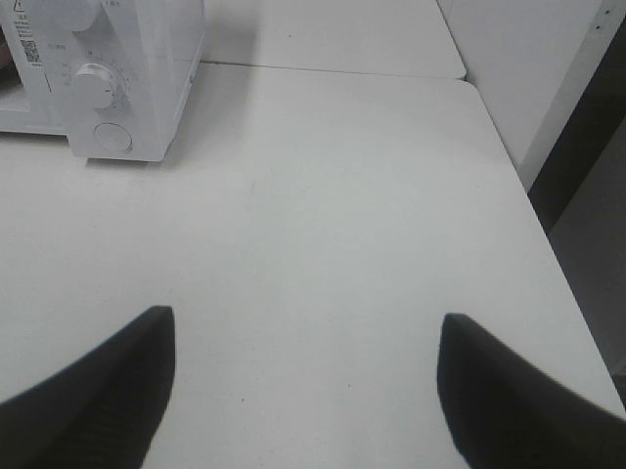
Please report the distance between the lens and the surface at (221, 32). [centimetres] 75.7 cm, roughly.
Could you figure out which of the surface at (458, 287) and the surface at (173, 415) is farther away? Farther: the surface at (458, 287)
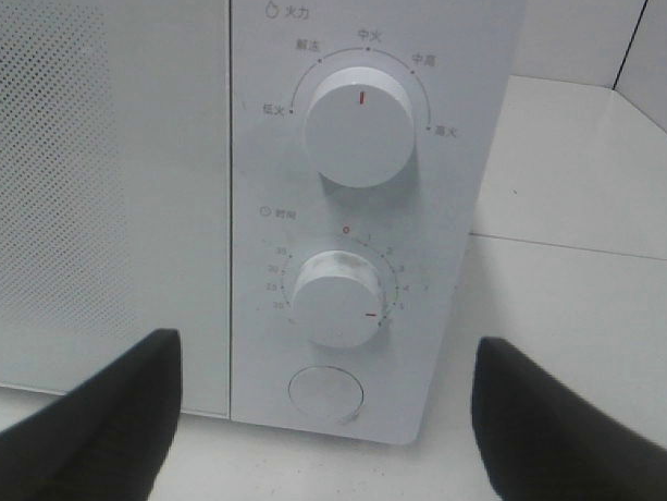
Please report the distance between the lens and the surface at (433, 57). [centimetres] 17.7 cm, roughly.
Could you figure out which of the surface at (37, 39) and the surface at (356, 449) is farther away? Farther: the surface at (356, 449)
